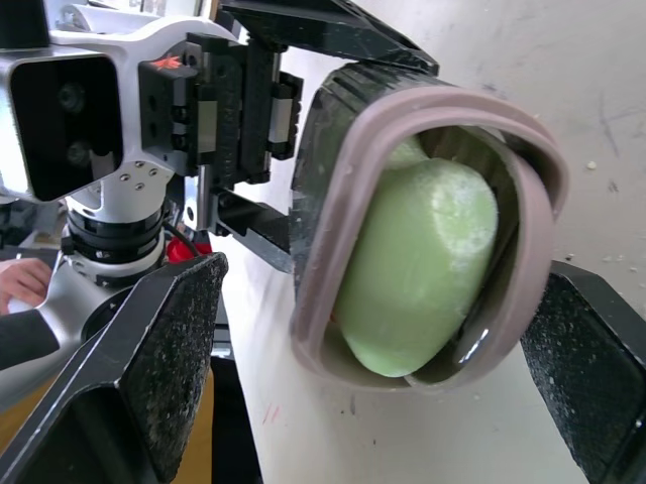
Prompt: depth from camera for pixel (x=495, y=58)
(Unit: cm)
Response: Estimated at 14.1 centimetres.

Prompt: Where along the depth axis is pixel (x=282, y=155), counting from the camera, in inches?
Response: It's about 6.5 inches away.

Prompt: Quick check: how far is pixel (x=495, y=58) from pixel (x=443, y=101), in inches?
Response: I'd say 3.9 inches.

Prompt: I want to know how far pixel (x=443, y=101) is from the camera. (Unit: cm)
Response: Roughly 6.3 centimetres from the viewpoint.

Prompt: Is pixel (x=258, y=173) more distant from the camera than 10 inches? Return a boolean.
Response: False

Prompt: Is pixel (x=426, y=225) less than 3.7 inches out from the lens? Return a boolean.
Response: True

